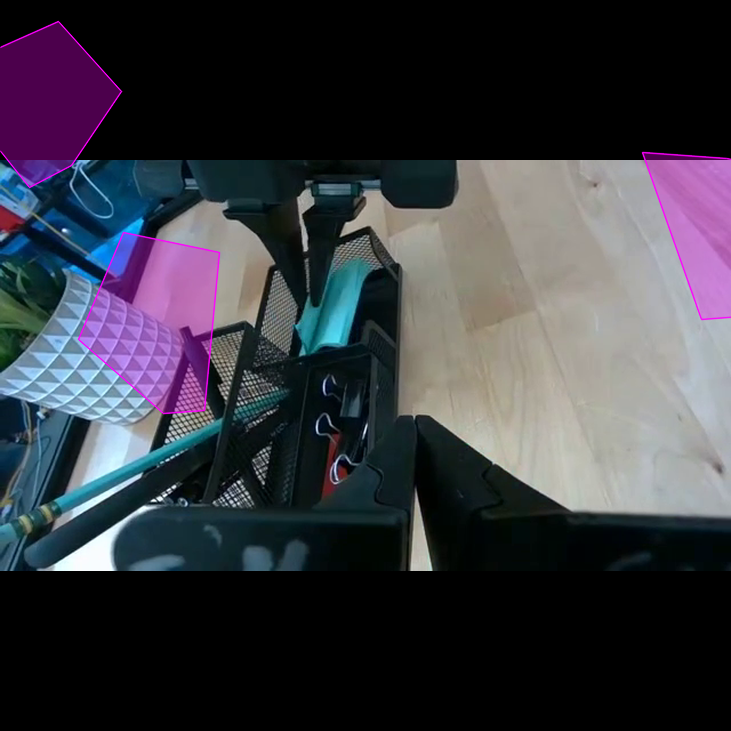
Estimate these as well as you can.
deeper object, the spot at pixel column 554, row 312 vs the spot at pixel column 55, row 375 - The spot at pixel column 55, row 375.
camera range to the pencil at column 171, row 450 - 7.7 inches.
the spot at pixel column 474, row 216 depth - 12.1 inches.
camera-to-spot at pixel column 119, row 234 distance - 122.8 inches.
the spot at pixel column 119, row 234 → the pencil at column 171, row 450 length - 147.5 inches.
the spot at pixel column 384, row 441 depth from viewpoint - 3.3 inches.
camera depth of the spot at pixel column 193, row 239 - 22.4 inches.
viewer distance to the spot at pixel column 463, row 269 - 11.3 inches.
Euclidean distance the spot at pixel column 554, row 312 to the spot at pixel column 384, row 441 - 7.8 inches.
